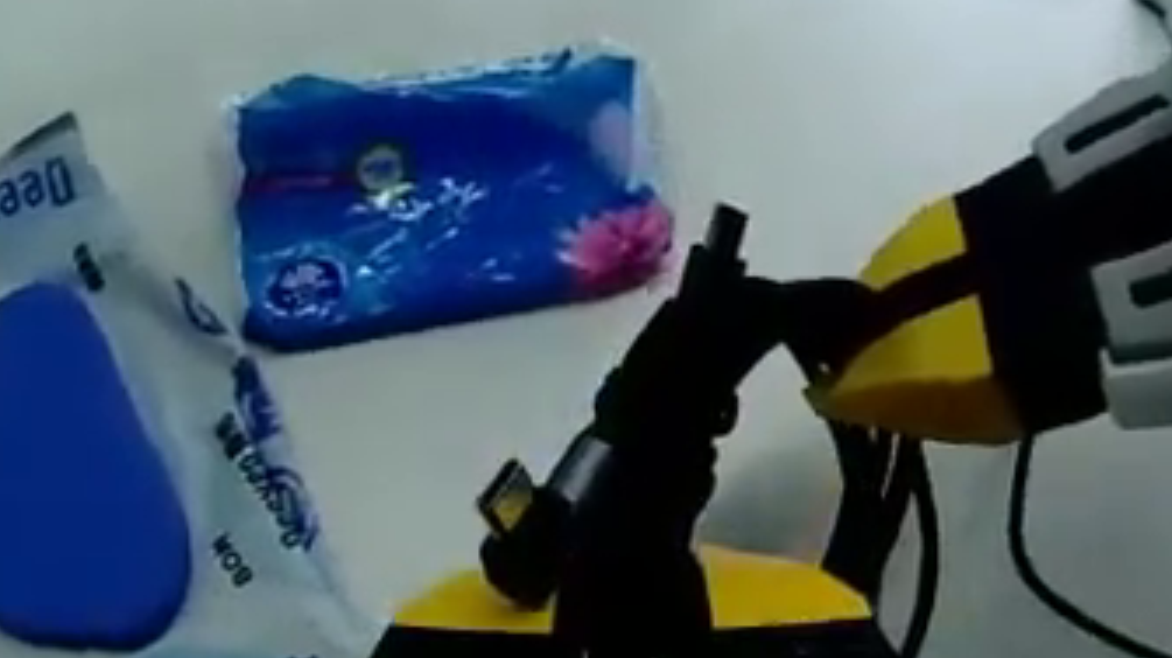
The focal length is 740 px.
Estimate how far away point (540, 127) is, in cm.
23.4
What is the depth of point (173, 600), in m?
0.13
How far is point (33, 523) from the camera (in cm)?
13.0
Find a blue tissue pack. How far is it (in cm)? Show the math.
Location: (460, 194)
Edges: (238, 218), (653, 178)
Apparent size = √((653 − 238)² + (218 − 178)²) = 417 px
Actual size ≈ 12.8 cm
Distance = focal length × actual size / apparent size = 740 × 12.8 / 417 = 22.7 cm
